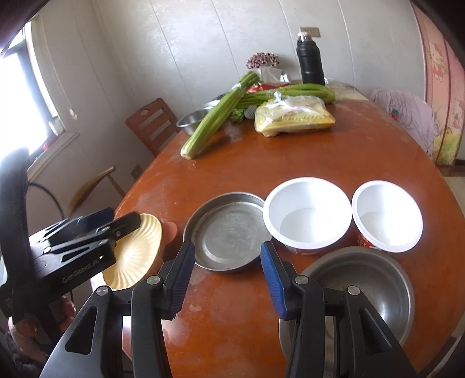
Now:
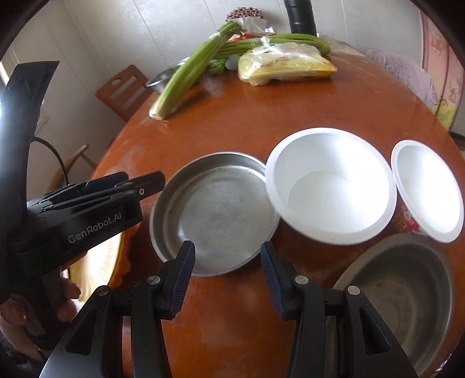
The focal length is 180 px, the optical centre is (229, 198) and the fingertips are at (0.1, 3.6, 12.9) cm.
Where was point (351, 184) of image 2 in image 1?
[324, 216]
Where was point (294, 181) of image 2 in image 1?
[286, 214]
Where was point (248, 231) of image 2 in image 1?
[252, 246]
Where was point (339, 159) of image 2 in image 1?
[318, 200]
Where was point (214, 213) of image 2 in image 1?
[229, 234]
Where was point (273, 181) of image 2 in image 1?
[267, 212]
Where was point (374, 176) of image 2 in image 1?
[340, 210]
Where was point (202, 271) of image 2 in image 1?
[217, 269]
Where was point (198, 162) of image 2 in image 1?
[219, 198]
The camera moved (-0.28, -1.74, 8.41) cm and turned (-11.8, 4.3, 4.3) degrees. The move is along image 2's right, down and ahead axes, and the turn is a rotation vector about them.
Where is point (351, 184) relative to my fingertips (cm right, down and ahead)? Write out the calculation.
Match in image 1: (324, 216)
Lens distortion: too large to triangulate
Depth by eye ≈ 14.9 cm
Right of the camera ≈ 12.2 cm
Down from the camera ≈ -1.4 cm
From the fingertips = (right, down, depth) − fingertips = (12.2, -1.4, 14.9) − (0.1, 3.6, 12.9) = (12.1, -5.0, 2.0) cm
Between the fingers? no
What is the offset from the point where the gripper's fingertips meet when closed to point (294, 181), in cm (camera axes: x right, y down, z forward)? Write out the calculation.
Match in image 1: (286, 214)
Lens distortion: small
Without the rotation = (286, 214) rotated by (11.8, -4.3, -4.3) degrees = (271, 173)
Shift in x = 271 − 294 = -23 px
Pixels from centre = 271 − 229 = 42 px
Depth = (focal length × move right − pixels from centre × move ahead) ÷ shift = (180 × (-0.28) − 42 × 8.41) ÷ (-23) = (-50.4 − 353.22) ÷ (-23) = -403.62 ÷ (-23) = 17.5 cm
Right of the camera ≈ 6.7 cm
Down from the camera ≈ -1.8 cm
From the fingertips = (right, down, depth) − fingertips = (6.7, -1.8, 17.5) − (0.1, 3.6, 12.9) = (6.6, -5.4, 4.6) cm
Between the fingers? no
